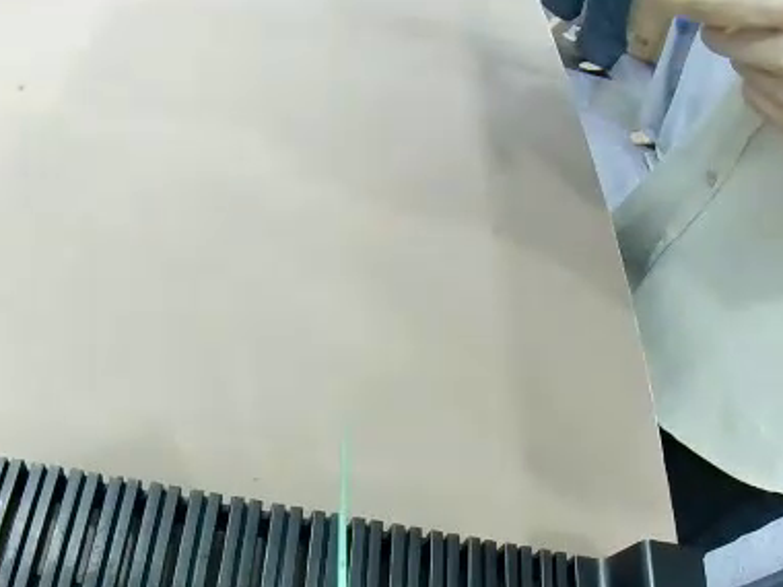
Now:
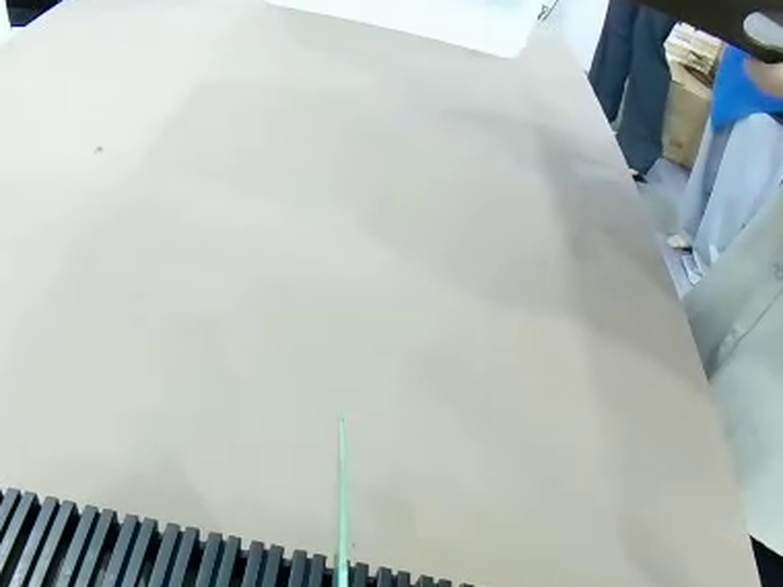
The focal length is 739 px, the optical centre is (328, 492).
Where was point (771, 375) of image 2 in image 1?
[701, 292]
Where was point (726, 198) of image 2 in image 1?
[689, 97]
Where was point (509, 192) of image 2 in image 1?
[436, 105]
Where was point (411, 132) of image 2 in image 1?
[337, 46]
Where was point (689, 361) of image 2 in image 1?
[611, 271]
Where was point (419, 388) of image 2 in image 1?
[326, 315]
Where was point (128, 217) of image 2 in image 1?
[45, 153]
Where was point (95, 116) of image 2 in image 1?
[17, 48]
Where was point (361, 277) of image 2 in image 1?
[274, 201]
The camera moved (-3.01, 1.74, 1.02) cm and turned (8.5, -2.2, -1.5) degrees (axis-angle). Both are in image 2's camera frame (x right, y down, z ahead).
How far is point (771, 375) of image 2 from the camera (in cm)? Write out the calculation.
Same point in image 1: (701, 292)
Lens distortion: too large to triangulate
Estimated depth ≈ 43.6 cm
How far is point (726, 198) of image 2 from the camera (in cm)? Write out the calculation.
Same point in image 1: (689, 97)
Lens distortion: too large to triangulate
Estimated depth ≈ 185.3 cm
